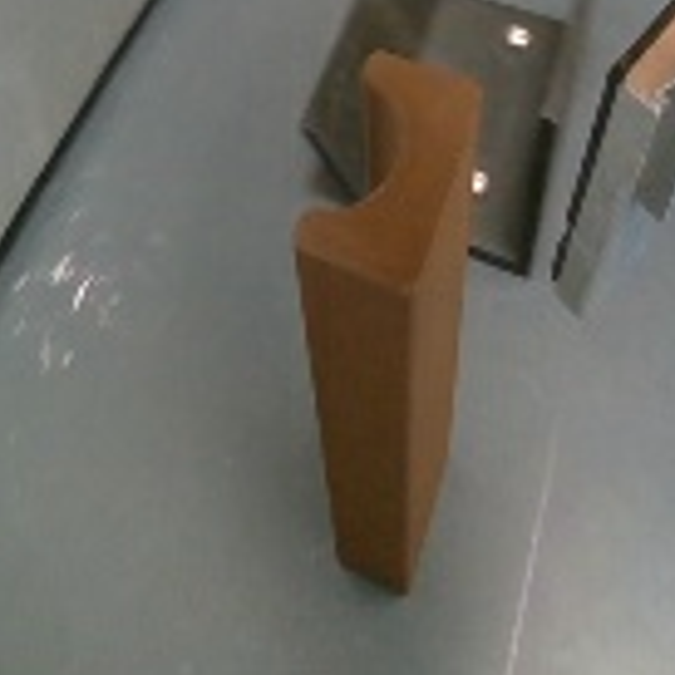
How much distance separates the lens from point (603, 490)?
0.972ft

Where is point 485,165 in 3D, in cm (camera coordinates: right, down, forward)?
(6.9, -6.0, 35.2)

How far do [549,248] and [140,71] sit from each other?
0.219 m

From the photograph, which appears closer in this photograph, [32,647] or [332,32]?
[32,647]

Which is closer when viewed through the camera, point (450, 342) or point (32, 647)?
point (450, 342)

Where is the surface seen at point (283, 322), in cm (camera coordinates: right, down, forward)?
(-2.3, -0.5, 33.4)

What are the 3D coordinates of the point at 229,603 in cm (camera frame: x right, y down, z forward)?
(-3.9, 7.1, 28.9)

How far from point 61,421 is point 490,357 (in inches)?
6.96

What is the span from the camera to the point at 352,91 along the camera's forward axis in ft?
1.135

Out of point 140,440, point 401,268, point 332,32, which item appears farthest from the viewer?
point 332,32

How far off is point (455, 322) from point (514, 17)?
210 millimetres

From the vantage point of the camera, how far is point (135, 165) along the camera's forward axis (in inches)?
14.69

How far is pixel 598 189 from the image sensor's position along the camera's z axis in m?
0.110

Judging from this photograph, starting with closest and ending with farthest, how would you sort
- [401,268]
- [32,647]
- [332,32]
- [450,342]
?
[401,268] < [450,342] < [32,647] < [332,32]

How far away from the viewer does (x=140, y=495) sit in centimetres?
30.7

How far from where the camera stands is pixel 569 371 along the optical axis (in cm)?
31.6

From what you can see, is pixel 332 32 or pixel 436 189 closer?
pixel 436 189

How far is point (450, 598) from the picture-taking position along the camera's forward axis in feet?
0.934

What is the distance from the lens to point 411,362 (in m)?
0.175

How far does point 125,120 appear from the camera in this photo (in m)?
0.385

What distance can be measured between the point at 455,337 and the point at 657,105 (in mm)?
139

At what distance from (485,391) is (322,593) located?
3.47 inches

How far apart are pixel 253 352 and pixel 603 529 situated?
0.148 meters
